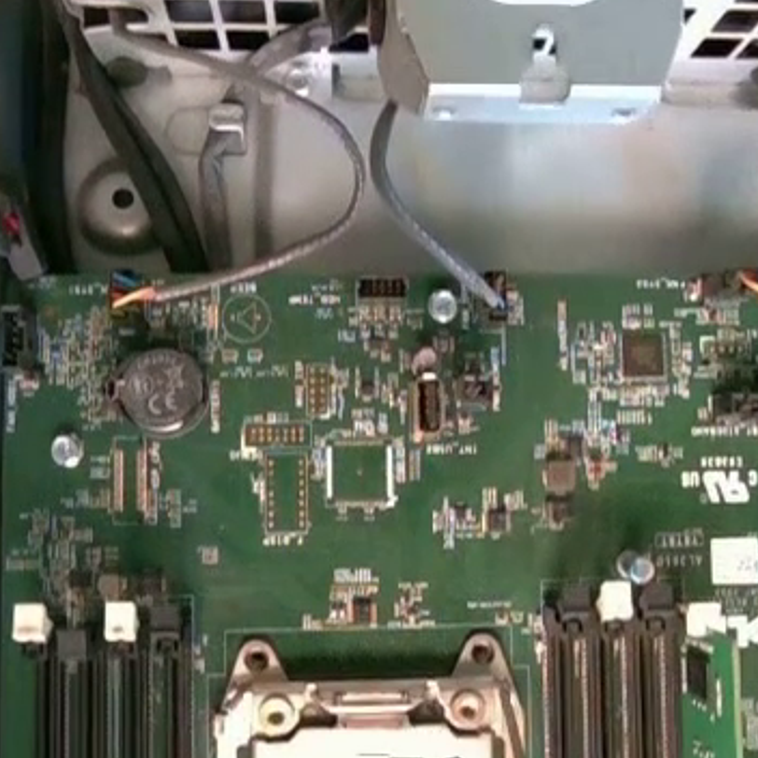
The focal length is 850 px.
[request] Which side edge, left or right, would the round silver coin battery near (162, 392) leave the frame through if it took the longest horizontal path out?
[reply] Right.
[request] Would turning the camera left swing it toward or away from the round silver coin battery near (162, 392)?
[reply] Toward.
